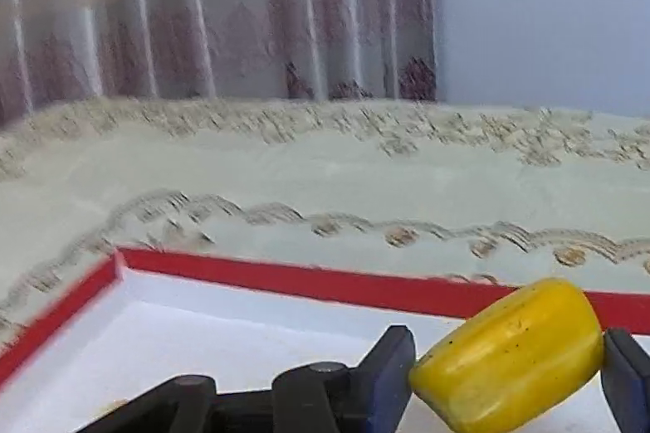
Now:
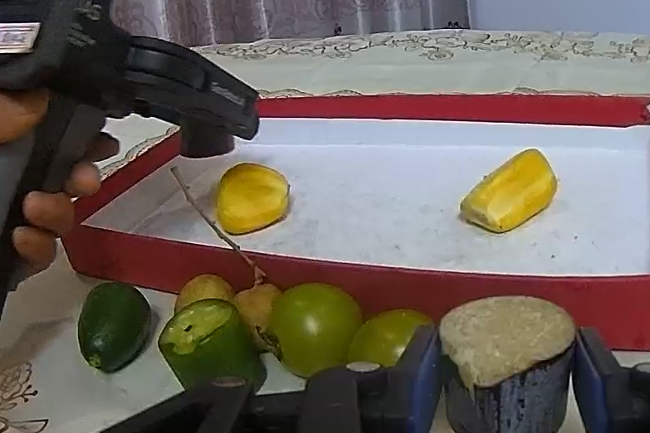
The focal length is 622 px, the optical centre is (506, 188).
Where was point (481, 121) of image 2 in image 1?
[456, 317]
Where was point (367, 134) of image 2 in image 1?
[300, 318]
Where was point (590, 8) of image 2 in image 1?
[569, 51]
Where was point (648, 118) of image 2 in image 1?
out of view
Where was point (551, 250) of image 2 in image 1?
out of view
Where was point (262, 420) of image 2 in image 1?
on the gripper
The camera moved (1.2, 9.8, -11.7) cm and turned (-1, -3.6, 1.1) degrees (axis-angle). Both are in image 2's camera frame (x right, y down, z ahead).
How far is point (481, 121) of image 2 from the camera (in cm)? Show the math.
In image 1: (456, 317)
Lens distortion: small
Without the rotation = (456, 317) rotated by (1, 3.6, -1.1) degrees = (498, 306)
Shift in y = 306 - 121 = 185 px
Pixels from centre = 306 - 188 = 118 px
Depth = (focal length * move down - pixels from centre * move ahead) / shift = (622 * 9.8 - 118 * (-11.7)) / 185 = (6095.6 - (-1380.6)) / 185 = 7476.2 / 185 = 40.4 cm
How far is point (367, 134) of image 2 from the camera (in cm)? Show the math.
In image 1: (300, 318)
Lens distortion: too large to triangulate
Estimated depth ≈ 41.6 cm
